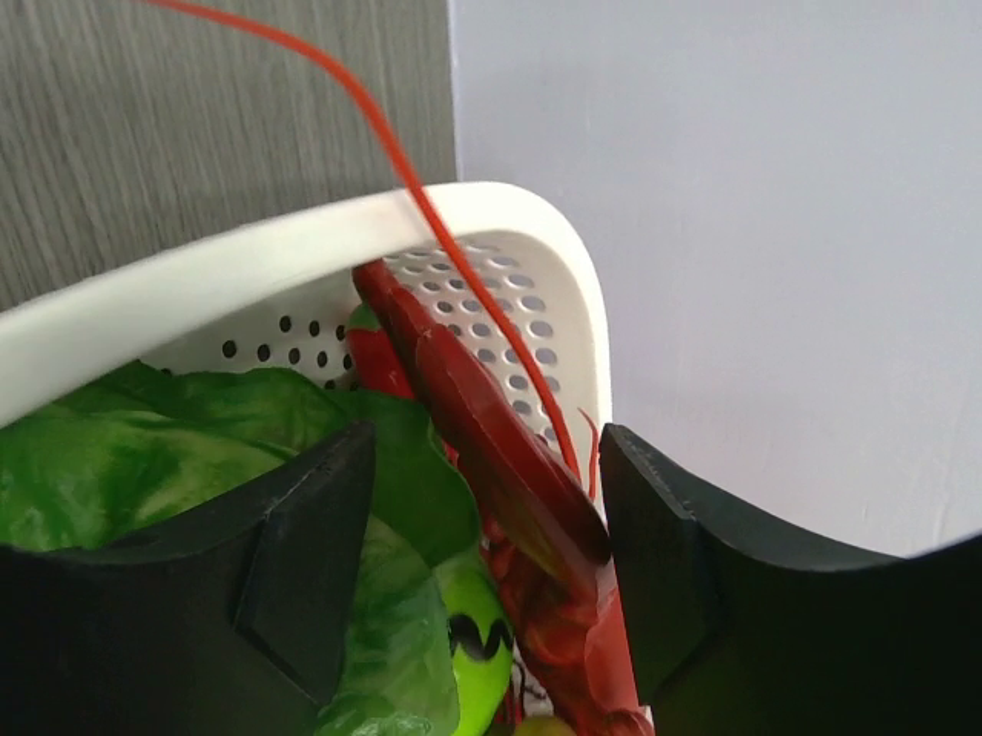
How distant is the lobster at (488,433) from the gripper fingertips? 2.2 centimeters.
